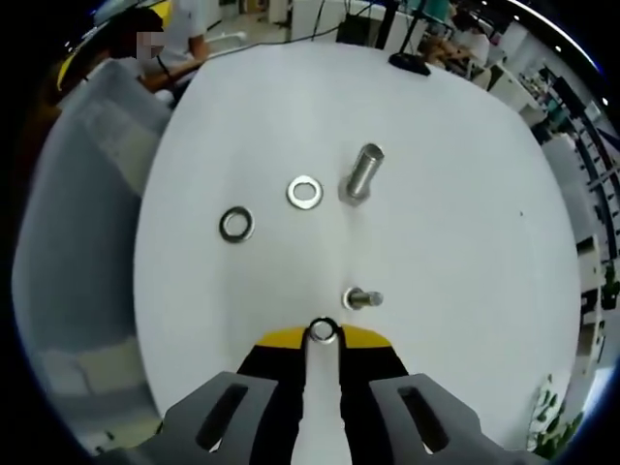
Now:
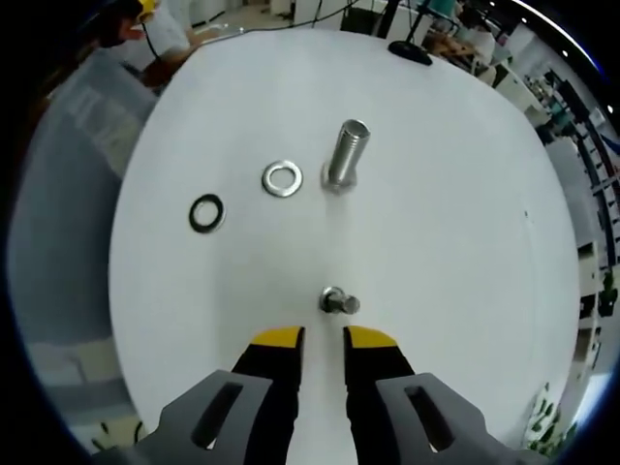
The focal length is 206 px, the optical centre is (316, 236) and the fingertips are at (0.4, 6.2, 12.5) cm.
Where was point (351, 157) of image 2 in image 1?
[367, 174]
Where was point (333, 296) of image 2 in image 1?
[356, 295]
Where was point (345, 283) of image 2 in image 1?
[364, 284]
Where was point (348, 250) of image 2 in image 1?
[365, 255]
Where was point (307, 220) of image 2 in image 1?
[328, 230]
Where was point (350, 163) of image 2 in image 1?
[366, 179]
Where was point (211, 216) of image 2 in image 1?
[241, 227]
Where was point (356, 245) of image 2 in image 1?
[372, 251]
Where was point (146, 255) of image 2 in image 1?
[175, 264]
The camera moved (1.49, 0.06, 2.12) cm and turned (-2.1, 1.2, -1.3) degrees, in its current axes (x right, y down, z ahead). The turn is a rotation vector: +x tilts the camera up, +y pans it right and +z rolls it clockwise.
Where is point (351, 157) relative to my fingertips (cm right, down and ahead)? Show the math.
In image 1: (367, 174)
Lens distortion: too large to triangulate
Depth ≈ 13.1 cm
Right of the camera ≈ 2.3 cm
Down from the camera ≈ -5.4 cm
From the fingertips = (right, down, depth) − fingertips = (2.3, -5.4, 13.1) − (0.4, 6.2, 12.5) = (1.9, -11.6, 0.6) cm
Between the fingers? no
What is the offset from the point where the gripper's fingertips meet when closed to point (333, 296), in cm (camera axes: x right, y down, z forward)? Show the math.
In image 1: (356, 295)
Lens distortion: small
Without the rotation = (356, 295) rotated by (2.1, -1.2, 1.3) degrees = (350, 288)
Disparity in x = 350 − 333 = 17 px
Pixels from centre = 350 − 316 = 34 px
Depth = (focal length × move right − pixels from centre × move ahead) / disparity = (206 × 1.49 − 34 × 2.12) / 17 = (306.94 − 72.08) / 17 = 234.86 / 17 = 13.8 cm
Right of the camera ≈ 1.2 cm
Down from the camera ≈ 4.2 cm
From the fingertips = (right, down, depth) − fingertips = (1.2, 4.2, 13.8) − (0.4, 6.2, 12.5) = (0.8, -2.0, 1.3) cm
Between the fingers? no
